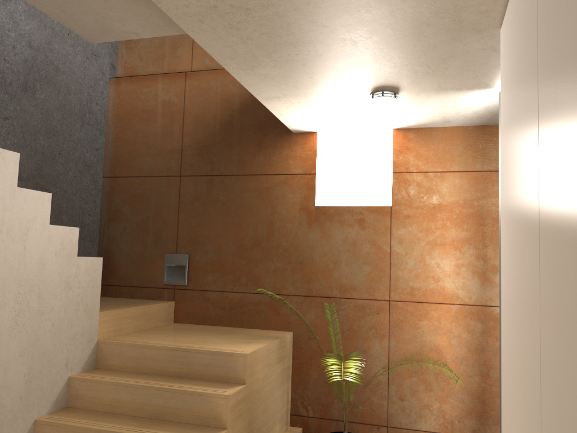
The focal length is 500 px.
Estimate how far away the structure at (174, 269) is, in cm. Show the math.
Opposite edges: (176, 253), (176, 285)
Real size ≈ 26.8 cm
Size in the image = 285 - 253 = 32 px
Depth = focal length · real size / size in the image = 500 · 26.8 / 32 = 418.8 cm
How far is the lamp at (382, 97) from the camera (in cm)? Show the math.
Opposite edges: (370, 97), (398, 97)
Real size ≈ 16.9 cm
Size in the image = 398 - 370 = 28 px
Depth = focal length · real size / size in the image = 500 · 16.9 / 28 = 301.8 cm
